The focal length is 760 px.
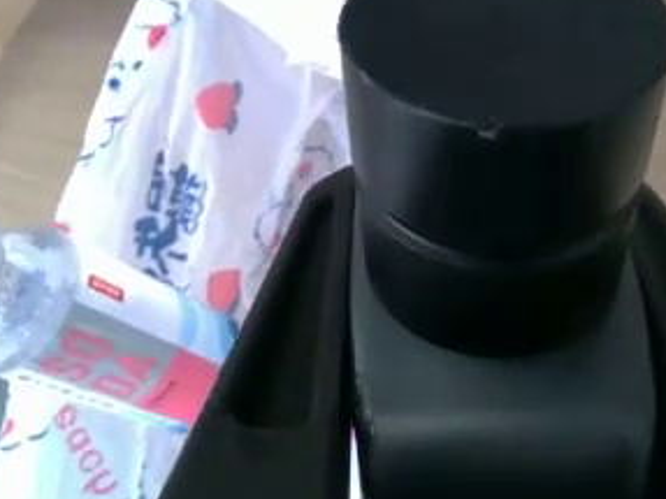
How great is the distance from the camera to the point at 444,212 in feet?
0.231

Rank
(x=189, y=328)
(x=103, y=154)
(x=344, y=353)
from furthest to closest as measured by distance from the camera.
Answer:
(x=103, y=154), (x=189, y=328), (x=344, y=353)

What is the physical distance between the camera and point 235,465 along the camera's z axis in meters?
0.076

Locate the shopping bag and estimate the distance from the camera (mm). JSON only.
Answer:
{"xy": [191, 121], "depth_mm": 423}

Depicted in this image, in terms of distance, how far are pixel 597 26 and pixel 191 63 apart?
14.28 inches

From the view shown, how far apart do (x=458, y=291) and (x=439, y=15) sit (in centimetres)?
2.7

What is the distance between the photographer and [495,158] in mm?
64

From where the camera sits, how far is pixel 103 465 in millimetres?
399

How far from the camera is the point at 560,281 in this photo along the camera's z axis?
0.246 ft

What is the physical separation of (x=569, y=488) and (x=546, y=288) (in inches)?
0.90

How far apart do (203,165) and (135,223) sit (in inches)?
2.21

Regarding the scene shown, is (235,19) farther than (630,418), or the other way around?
(235,19)

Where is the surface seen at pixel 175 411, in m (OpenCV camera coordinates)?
(-0.063, 0.066, 0.320)

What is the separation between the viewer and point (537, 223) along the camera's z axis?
69 mm

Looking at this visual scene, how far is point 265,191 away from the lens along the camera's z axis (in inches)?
17.50

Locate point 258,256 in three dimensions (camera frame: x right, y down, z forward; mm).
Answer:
(-41, 3, 438)

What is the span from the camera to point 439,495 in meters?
0.084

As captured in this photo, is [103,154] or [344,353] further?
[103,154]

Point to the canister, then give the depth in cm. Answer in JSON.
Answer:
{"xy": [507, 75], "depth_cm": 6.6}

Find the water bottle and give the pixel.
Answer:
(17, 293)
